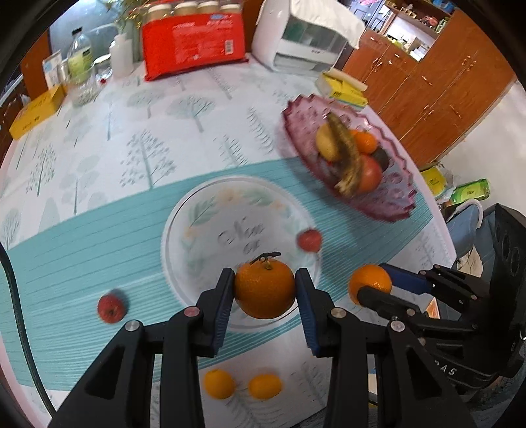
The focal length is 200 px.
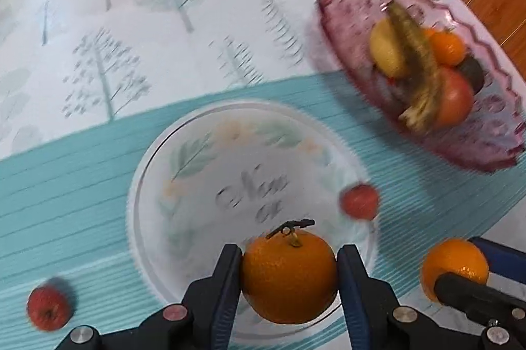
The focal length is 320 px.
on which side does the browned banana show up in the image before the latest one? right
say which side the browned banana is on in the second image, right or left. right
